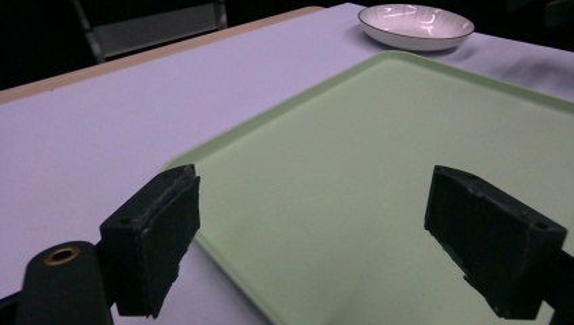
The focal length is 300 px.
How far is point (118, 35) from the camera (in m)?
1.406
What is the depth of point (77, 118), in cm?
31.7
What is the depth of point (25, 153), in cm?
27.2
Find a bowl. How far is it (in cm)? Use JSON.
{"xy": [414, 25], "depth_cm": 53.2}
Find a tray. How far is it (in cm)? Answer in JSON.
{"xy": [408, 155], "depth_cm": 27.0}
